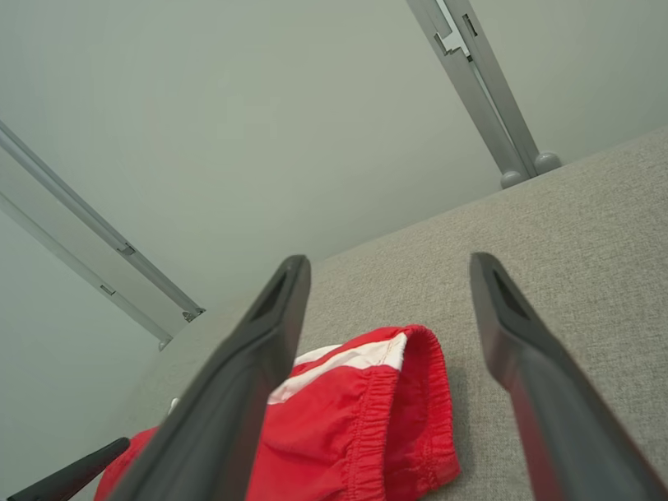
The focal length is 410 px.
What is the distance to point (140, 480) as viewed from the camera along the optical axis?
61 mm

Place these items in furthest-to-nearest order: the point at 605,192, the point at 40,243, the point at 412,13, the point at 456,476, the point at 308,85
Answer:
the point at 40,243 → the point at 308,85 → the point at 412,13 → the point at 605,192 → the point at 456,476

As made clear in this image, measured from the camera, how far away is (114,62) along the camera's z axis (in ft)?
2.435

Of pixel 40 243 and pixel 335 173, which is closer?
pixel 335 173

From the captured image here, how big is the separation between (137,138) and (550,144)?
0.768m

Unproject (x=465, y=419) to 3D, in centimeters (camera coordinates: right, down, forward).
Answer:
(7.1, 9.2, 21.6)

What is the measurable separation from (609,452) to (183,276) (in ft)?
3.563

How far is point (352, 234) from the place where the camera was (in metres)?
0.815

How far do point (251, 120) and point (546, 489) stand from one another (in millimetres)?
743

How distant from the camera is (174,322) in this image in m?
1.102

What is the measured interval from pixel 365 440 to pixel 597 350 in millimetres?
125

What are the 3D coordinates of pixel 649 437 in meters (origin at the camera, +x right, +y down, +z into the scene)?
(0.131, 0.078, 0.155)

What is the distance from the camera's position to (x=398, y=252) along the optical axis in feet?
1.346

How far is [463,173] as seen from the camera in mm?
665

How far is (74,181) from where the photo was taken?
3.147 feet

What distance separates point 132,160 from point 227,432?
921 mm

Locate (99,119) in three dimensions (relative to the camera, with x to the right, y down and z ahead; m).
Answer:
(-0.465, -0.261, 0.832)

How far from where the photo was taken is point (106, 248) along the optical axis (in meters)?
1.041

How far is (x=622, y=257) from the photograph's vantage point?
0.226 metres

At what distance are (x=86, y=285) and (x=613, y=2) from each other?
1124mm

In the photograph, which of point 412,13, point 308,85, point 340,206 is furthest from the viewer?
point 340,206

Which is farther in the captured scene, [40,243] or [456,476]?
[40,243]
